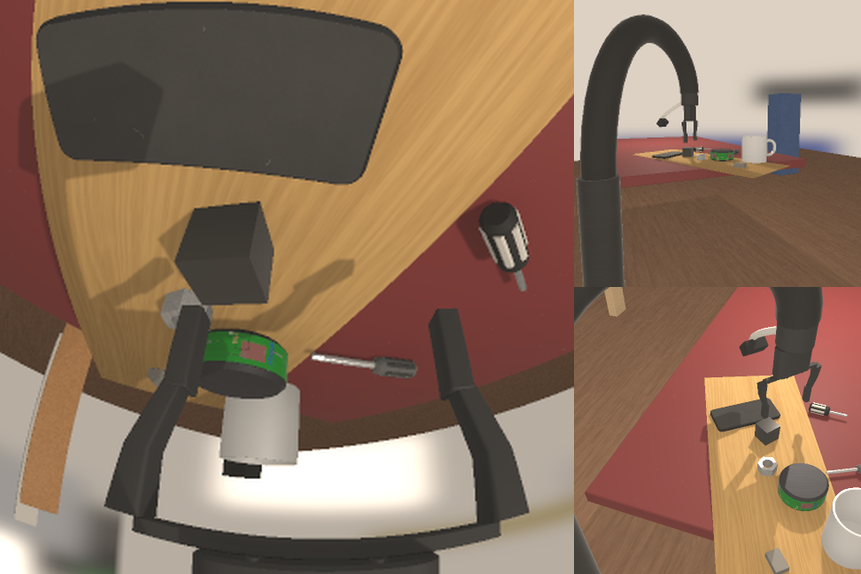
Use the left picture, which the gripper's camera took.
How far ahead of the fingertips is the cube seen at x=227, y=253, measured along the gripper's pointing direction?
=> roughly 2.2 cm
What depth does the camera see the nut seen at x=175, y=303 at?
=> roughly 20.6 cm
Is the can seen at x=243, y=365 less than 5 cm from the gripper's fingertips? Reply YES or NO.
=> NO
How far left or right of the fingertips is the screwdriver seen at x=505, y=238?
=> right: 8.9 cm
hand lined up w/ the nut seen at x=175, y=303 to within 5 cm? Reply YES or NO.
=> NO
